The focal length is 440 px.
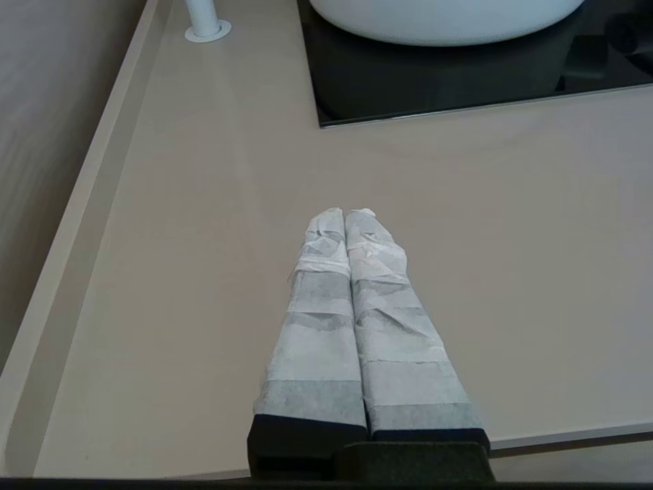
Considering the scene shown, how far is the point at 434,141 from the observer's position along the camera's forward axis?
0.374 meters

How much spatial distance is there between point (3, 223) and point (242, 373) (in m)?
0.215

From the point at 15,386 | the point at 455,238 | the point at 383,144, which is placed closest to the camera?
the point at 15,386

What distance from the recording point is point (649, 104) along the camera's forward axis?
1.303 ft

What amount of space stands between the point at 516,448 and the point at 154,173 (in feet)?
1.044

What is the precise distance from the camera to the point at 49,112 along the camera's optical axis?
0.373 m

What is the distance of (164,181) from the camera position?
35.5 cm

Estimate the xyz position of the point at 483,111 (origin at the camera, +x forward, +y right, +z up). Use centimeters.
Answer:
(39.7, 13.7, 11.6)

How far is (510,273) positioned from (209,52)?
39.1cm

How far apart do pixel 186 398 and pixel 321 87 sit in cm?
31.0

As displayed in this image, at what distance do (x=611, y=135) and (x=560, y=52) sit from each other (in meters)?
0.128

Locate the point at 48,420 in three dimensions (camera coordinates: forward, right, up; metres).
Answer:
(0.237, -0.154, -0.098)

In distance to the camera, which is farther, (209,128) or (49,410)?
(209,128)

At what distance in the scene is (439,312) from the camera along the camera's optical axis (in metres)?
0.273

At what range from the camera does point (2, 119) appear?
0.321 m

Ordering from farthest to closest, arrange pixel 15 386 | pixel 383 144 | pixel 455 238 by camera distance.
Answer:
pixel 383 144, pixel 455 238, pixel 15 386

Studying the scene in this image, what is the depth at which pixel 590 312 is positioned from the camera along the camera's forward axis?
271 millimetres

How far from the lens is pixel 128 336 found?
0.267 metres

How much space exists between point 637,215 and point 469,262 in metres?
0.129

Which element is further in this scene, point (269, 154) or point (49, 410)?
point (269, 154)

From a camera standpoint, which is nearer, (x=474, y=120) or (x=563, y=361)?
(x=563, y=361)

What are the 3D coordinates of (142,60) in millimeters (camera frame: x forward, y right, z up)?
(448, -189, 189)

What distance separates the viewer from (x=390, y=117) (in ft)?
1.293
